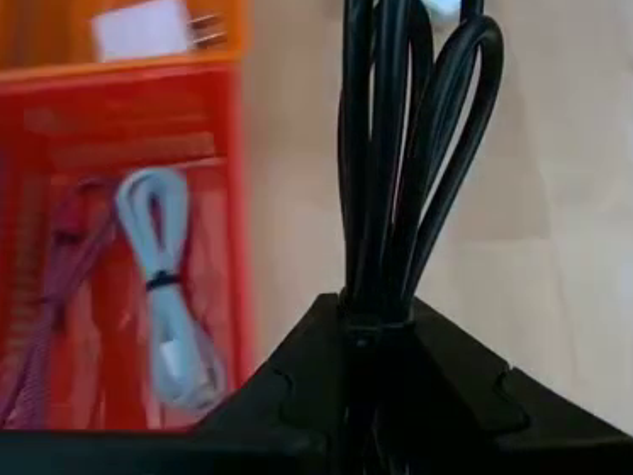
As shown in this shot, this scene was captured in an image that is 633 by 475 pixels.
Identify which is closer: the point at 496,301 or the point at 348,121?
the point at 348,121

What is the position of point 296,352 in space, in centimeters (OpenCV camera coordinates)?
(-0.3, 1.6, 7.8)

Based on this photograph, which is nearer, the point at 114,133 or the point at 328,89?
the point at 114,133

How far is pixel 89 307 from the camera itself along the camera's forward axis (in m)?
0.236

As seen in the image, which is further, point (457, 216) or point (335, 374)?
point (457, 216)

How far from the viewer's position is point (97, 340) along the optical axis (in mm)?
231

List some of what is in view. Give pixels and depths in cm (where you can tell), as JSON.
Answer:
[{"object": "red bin", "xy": [100, 236], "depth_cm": 23.6}, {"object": "looped black cable", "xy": [406, 102]}]

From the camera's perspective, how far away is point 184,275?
24.1 cm

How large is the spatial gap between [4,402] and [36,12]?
18.4cm

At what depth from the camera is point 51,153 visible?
0.245 meters

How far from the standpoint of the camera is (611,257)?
0.247m

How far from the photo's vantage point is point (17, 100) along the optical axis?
0.217m

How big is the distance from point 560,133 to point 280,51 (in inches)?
5.74

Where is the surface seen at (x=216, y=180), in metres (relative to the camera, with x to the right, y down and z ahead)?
(-0.047, -0.027, 0.258)

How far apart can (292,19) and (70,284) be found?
0.177 m

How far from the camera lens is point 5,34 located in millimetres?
233

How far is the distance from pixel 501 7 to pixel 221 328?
22.2 cm

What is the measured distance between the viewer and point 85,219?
9.62 inches
